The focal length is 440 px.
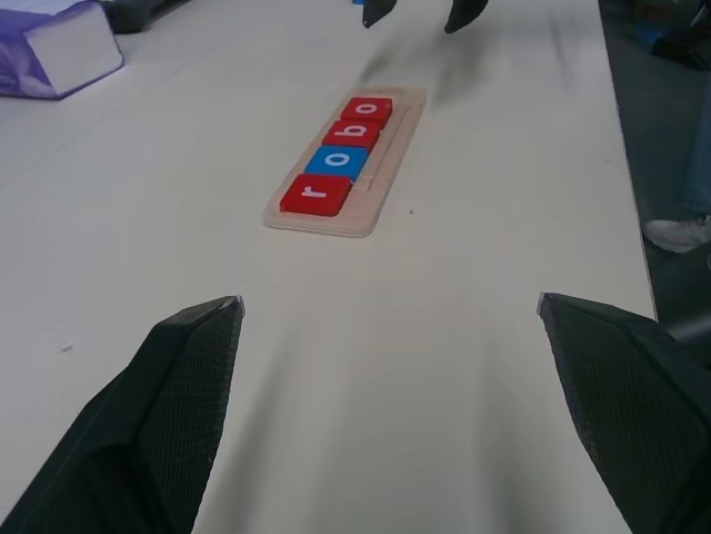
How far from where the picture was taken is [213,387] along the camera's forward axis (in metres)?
0.084

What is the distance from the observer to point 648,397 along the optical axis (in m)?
0.066

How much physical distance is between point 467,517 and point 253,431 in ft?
0.252

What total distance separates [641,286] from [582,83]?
0.208m

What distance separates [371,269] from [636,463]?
14.6cm

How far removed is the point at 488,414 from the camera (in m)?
0.152

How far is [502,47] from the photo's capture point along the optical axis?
0.383m

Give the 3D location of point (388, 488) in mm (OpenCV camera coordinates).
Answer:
(8, 69, 138)

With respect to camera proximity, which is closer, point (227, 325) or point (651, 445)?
point (651, 445)

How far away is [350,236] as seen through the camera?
0.738ft

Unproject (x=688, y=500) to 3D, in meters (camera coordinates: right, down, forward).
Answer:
(0.045, 0.032, 0.060)

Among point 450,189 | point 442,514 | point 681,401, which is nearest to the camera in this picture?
point 681,401

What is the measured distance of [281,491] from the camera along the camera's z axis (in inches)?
5.57

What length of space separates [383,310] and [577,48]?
0.329 m

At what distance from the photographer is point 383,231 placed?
22.4 cm

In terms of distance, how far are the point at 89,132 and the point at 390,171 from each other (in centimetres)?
25.9

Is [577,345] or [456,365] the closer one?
[577,345]

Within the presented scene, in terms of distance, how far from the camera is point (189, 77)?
406mm

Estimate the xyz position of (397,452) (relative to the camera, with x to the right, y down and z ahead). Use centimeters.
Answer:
(1.1, 6.1, 14.6)

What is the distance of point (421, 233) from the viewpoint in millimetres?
222

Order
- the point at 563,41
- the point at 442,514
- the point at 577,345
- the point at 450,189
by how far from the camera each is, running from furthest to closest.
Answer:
the point at 563,41
the point at 450,189
the point at 442,514
the point at 577,345

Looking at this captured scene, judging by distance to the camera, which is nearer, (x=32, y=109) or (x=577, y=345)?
(x=577, y=345)
